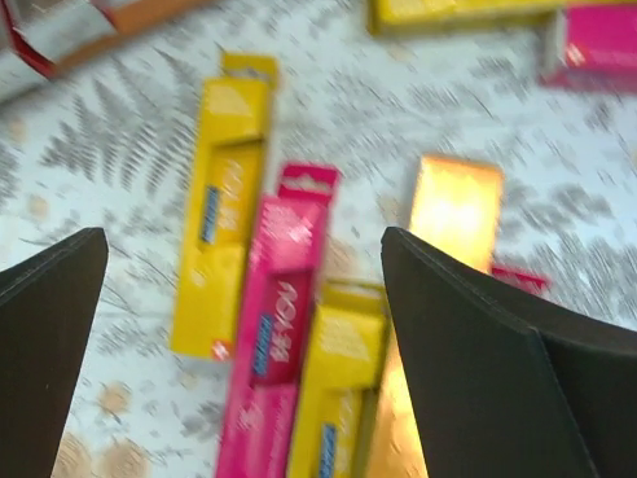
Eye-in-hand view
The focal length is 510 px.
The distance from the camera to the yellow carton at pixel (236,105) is 29.5 cm.
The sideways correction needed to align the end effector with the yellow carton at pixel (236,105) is 0.5 cm left.
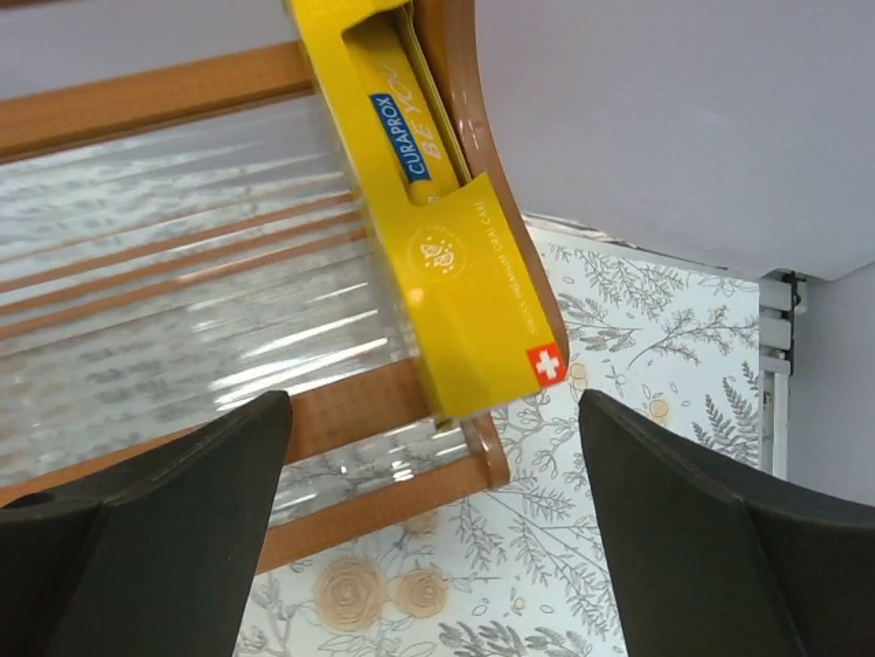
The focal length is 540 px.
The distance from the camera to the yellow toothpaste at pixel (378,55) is 16.7 cm.
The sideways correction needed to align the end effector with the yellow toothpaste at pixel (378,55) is 1.8 cm left.
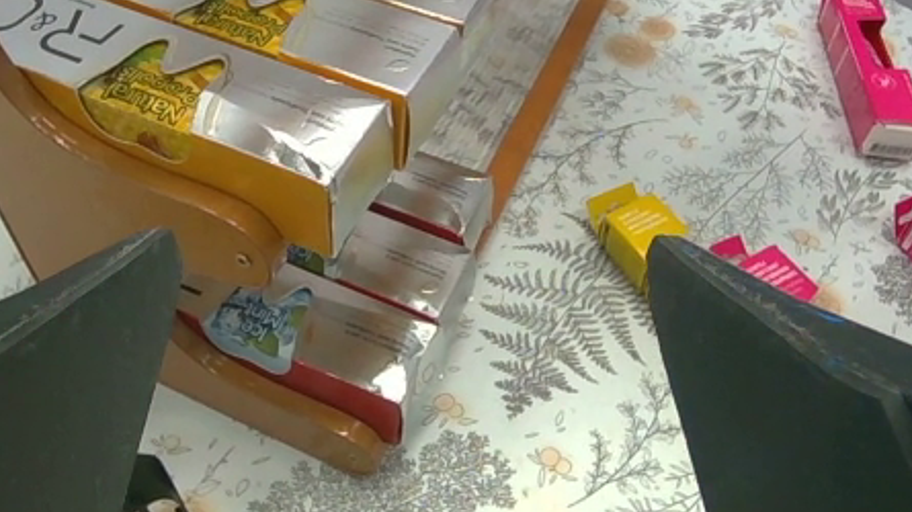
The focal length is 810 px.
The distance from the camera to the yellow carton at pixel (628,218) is 46.8 cm.
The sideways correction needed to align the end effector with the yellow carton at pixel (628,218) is 12.2 cm right.
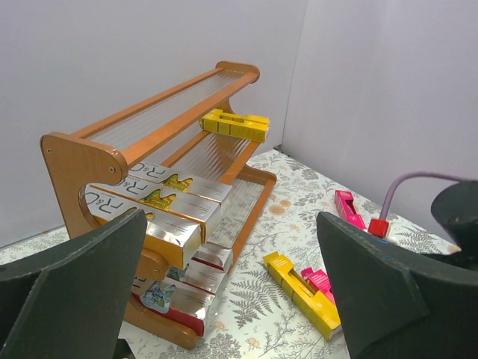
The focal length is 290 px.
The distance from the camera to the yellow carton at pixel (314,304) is 47.3 cm.
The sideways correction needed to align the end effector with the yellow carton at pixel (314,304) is 13.4 cm right.
